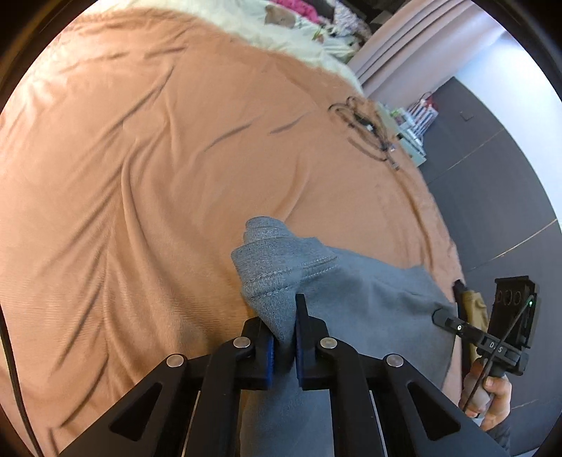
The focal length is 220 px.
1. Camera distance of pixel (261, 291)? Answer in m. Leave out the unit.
0.096
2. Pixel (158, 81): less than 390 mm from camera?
yes
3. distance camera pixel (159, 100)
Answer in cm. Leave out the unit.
20.7
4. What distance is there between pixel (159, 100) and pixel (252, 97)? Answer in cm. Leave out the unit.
16.1
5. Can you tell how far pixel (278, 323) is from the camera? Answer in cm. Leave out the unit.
8.9
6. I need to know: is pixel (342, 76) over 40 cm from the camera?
yes
